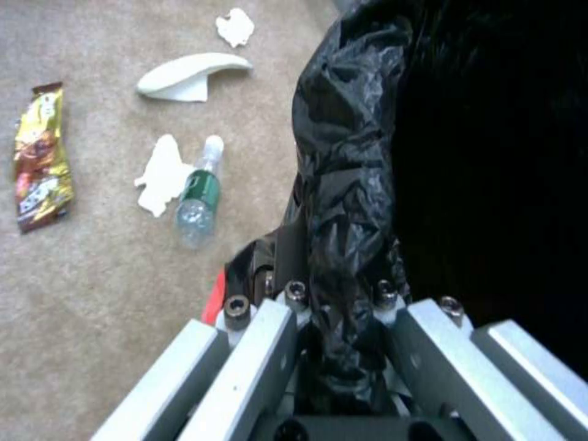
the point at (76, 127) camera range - 51 cm
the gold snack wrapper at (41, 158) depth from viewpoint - 45 cm
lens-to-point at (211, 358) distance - 8 cm
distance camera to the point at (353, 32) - 12 cm
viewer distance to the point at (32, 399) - 33 cm
